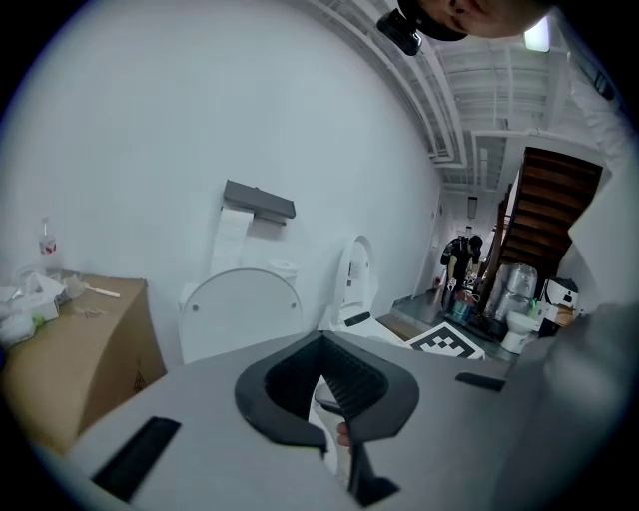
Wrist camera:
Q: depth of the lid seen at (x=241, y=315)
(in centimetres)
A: 35.6 cm
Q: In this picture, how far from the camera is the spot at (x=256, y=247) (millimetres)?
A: 632 mm
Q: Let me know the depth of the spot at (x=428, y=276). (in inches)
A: 106.8 in
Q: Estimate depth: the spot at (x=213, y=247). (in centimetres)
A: 51.6 cm
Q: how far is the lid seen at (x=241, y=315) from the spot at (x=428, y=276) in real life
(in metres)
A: 3.420 m
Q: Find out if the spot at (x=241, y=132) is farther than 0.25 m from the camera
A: Yes
